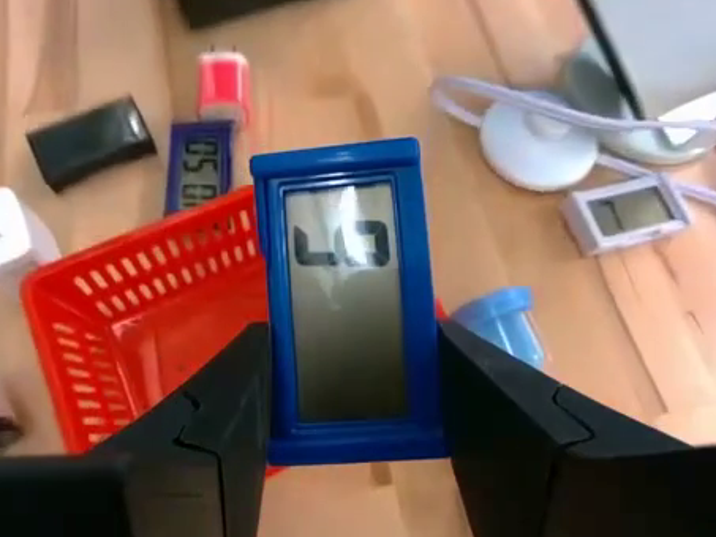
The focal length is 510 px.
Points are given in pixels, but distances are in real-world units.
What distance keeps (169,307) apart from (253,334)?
17.5 cm

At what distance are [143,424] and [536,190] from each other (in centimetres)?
28.2

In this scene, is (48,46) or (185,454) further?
(48,46)

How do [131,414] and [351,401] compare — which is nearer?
[351,401]

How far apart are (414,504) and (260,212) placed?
0.617ft

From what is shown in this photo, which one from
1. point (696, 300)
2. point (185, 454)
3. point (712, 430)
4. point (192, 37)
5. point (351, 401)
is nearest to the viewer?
point (185, 454)

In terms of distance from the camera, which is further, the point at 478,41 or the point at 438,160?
the point at 478,41

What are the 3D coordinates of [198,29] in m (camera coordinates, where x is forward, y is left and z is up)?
(0.327, 0.105, 0.158)

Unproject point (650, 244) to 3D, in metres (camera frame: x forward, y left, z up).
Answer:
(0.307, -0.165, 0.014)

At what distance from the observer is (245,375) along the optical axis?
79mm

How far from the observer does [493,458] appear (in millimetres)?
78

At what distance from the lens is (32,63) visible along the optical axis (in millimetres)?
302

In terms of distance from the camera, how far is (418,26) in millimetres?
350

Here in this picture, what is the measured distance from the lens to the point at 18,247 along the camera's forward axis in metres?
0.215

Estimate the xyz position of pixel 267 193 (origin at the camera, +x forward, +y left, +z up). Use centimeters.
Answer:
(10.1, 1.8, 1.5)

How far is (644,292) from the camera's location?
0.968 ft

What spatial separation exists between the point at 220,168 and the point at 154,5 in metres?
0.145

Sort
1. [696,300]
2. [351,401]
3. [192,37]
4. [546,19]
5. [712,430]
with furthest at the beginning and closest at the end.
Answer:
[546,19]
[192,37]
[696,300]
[712,430]
[351,401]

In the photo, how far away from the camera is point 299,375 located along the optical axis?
3.85 inches

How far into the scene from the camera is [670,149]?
0.318 meters

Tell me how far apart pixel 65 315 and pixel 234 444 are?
0.183 m

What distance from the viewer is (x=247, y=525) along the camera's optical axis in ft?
0.251

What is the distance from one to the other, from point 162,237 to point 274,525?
13.7 cm
